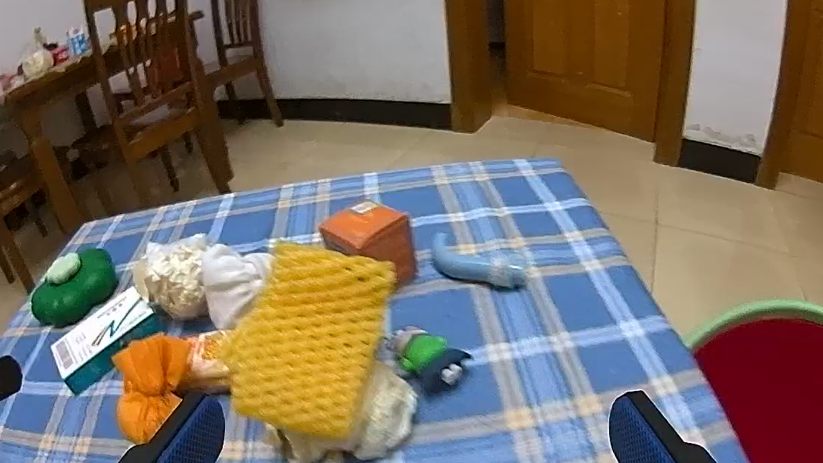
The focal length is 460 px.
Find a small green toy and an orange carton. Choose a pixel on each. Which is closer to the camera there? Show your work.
Small green toy: at (78, 282), depth ≈ 31.9 cm
Orange carton: at (366, 228), depth ≈ 28.6 cm
Compare the depths: 28.6 < 31.9
Closer to the camera: orange carton
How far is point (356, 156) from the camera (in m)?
1.89
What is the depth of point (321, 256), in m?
0.20
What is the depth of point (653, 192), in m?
1.47
